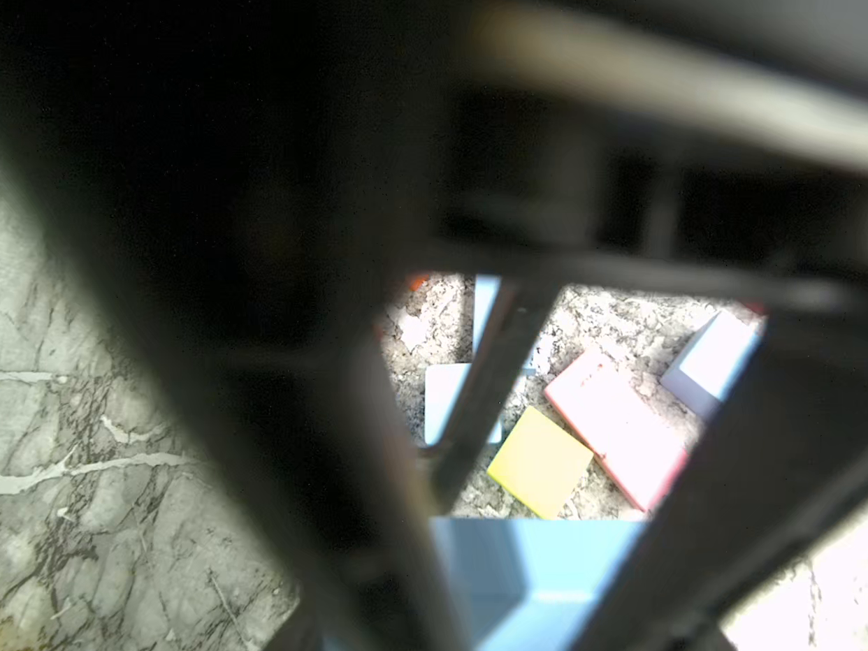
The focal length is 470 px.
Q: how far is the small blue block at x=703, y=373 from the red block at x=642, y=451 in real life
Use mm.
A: 37
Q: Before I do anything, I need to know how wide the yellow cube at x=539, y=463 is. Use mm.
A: 30
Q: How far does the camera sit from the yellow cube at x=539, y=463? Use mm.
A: 176
